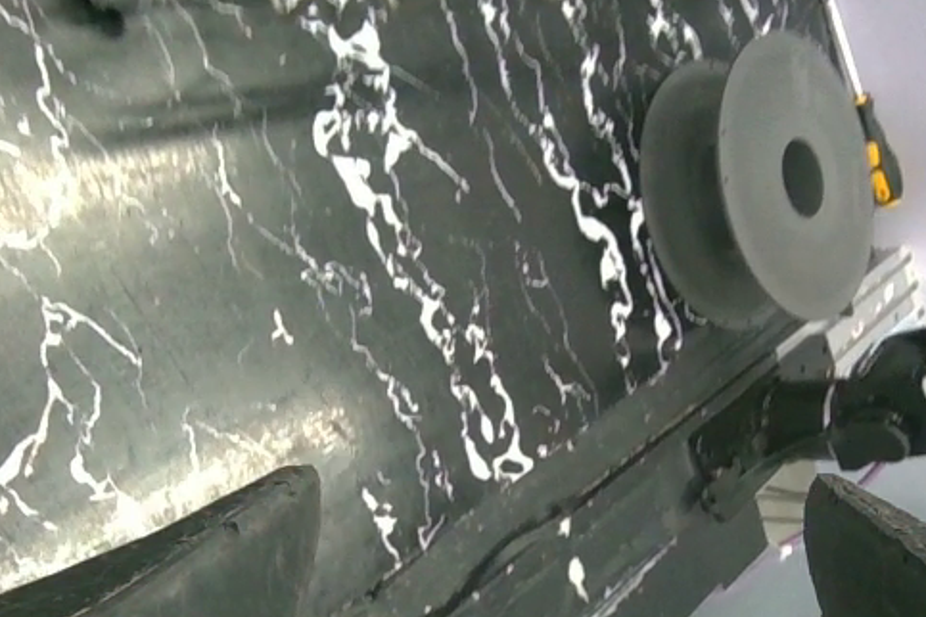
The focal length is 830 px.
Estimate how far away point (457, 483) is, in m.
0.442
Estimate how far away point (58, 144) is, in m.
0.317
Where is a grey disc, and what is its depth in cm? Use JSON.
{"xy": [798, 198], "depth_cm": 57.9}
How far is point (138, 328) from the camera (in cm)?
33.5
